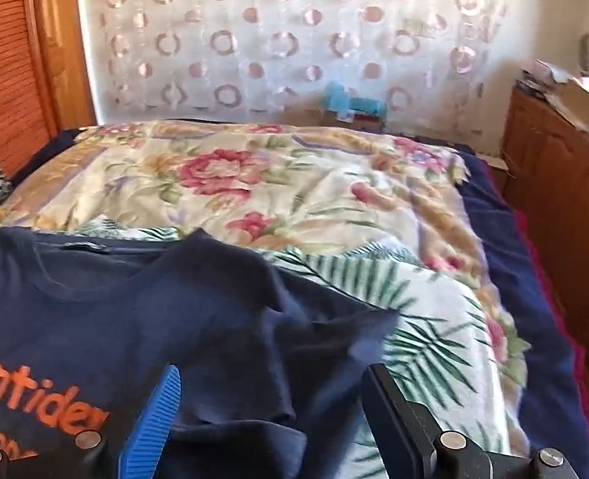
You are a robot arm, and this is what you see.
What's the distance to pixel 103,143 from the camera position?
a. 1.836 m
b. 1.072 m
b
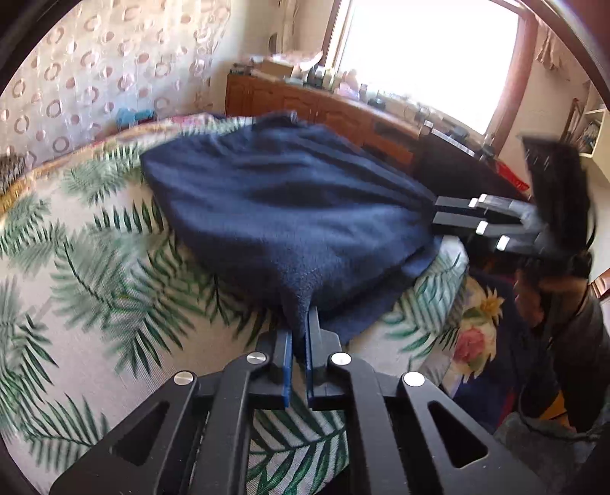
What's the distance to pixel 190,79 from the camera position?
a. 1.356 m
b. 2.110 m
a
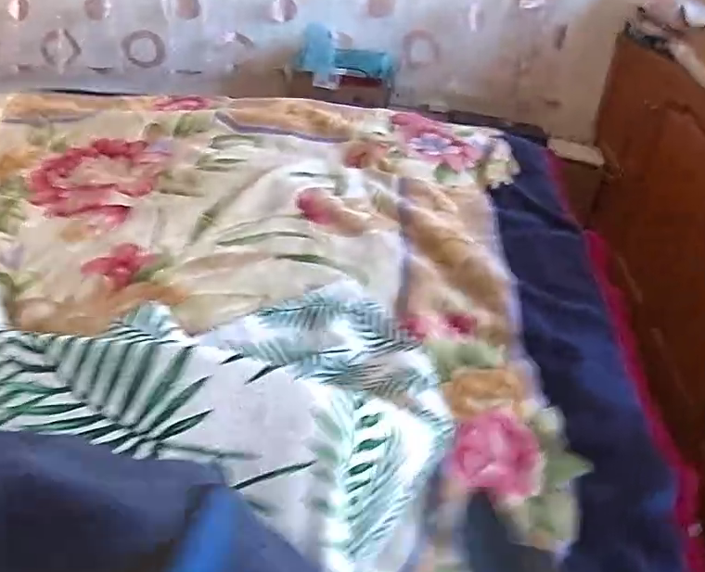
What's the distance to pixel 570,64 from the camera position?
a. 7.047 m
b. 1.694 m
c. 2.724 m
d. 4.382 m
b
